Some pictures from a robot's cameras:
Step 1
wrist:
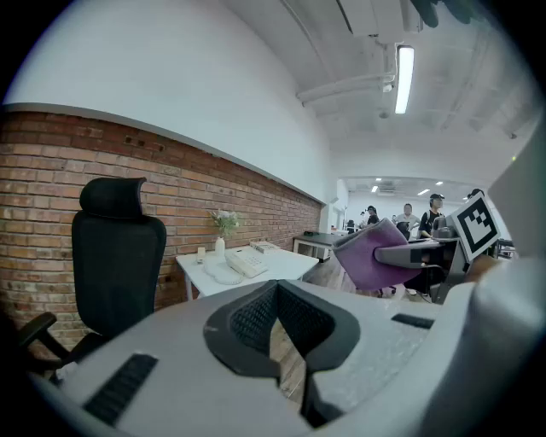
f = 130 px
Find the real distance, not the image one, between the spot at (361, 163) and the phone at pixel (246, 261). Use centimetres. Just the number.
315.3
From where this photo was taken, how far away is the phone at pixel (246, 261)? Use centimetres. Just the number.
66.3
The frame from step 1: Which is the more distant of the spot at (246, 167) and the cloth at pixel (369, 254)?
spot at (246, 167)
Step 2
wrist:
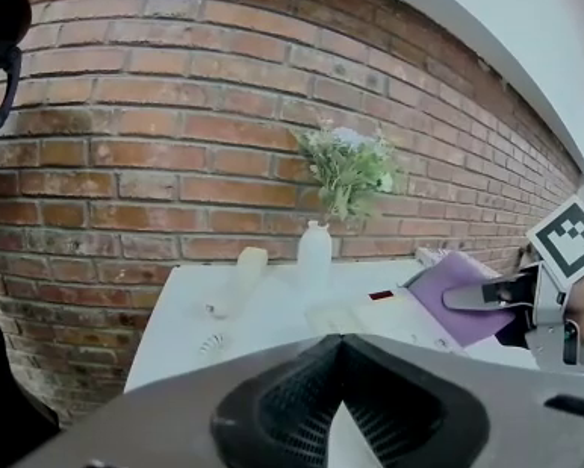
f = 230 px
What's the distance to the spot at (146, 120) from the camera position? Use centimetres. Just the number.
37.6
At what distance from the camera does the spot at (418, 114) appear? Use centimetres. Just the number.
50.2
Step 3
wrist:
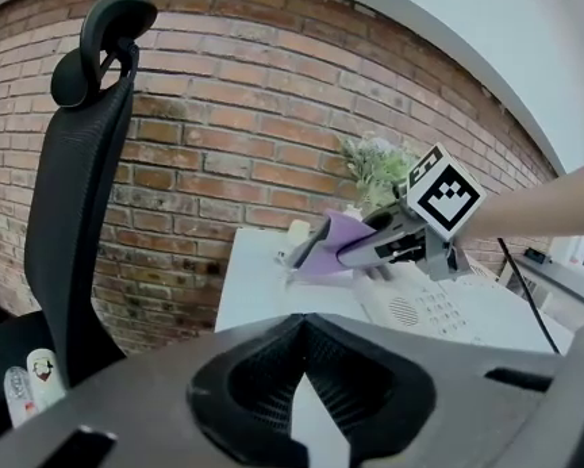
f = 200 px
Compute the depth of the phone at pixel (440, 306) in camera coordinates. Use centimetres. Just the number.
26.9
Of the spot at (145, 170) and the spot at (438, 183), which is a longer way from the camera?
spot at (145, 170)
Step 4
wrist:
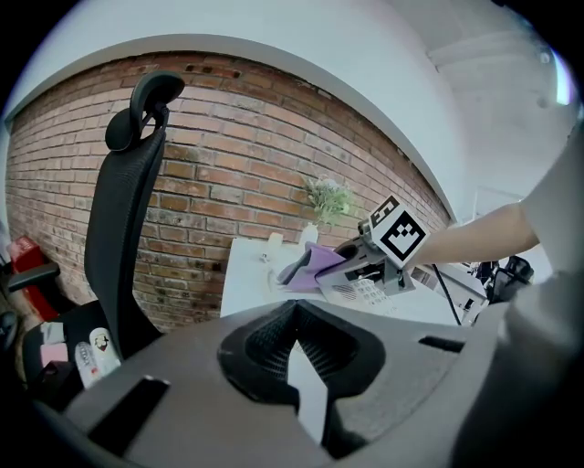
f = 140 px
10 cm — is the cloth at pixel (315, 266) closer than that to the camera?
no
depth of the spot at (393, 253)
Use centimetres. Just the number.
16.2
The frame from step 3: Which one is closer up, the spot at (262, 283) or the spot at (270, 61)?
spot at (262, 283)
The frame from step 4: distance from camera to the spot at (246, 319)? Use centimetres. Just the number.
7.1
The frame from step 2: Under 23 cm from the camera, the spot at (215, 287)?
no
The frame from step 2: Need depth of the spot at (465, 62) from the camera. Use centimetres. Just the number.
48.1
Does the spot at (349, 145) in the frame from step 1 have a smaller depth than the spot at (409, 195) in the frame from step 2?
no
